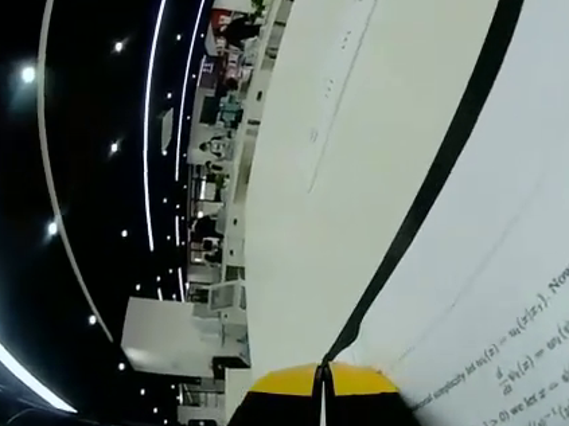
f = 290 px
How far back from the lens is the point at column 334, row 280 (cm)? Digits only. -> 16.3
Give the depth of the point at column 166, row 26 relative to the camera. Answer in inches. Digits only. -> 172.1
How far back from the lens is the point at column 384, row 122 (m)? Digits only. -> 0.126
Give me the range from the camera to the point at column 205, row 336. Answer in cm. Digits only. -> 385.1
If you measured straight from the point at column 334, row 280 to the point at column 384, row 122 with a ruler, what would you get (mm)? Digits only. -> 94
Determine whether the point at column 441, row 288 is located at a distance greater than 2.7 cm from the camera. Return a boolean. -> True
